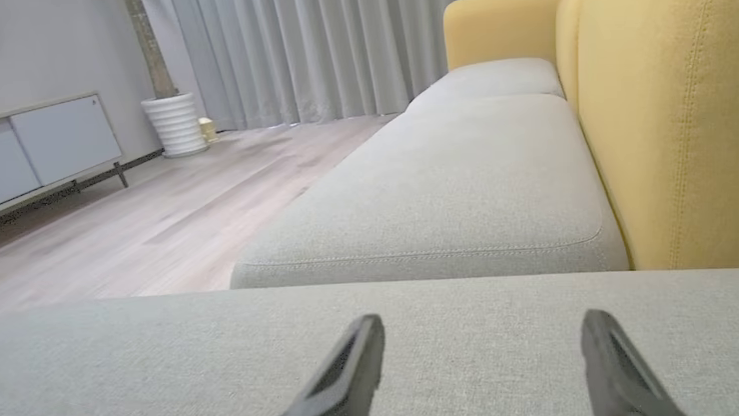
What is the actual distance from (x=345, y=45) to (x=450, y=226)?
3.532 metres

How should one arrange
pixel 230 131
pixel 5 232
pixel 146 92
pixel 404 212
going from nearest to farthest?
pixel 404 212, pixel 5 232, pixel 146 92, pixel 230 131

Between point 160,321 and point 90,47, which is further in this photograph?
point 90,47

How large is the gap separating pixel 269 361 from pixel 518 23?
8.868ft

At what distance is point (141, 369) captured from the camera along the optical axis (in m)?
0.425

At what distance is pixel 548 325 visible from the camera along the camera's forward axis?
1.147 ft

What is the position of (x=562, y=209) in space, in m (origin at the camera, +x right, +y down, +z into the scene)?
(0.263, -0.002, 0.651)

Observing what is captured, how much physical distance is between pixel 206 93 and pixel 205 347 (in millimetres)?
4280

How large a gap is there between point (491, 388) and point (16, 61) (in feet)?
11.178

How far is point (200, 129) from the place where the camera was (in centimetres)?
378.1

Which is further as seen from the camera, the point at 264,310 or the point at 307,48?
the point at 307,48

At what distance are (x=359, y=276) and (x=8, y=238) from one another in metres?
2.428

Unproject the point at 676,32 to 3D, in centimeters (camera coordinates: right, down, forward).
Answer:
(30.2, -17.8, 46.7)

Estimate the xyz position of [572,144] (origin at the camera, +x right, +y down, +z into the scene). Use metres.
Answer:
(0.405, -0.132, 0.962)

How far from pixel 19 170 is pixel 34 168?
7.0cm

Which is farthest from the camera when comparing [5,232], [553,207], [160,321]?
[5,232]

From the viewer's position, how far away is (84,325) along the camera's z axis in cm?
55.8

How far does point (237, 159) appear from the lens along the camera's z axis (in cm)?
332.4

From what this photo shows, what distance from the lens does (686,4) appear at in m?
0.457

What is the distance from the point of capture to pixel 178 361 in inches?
16.65

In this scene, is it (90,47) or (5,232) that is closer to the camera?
(5,232)

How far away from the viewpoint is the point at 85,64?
3.417 m

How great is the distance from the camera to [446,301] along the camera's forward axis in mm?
423
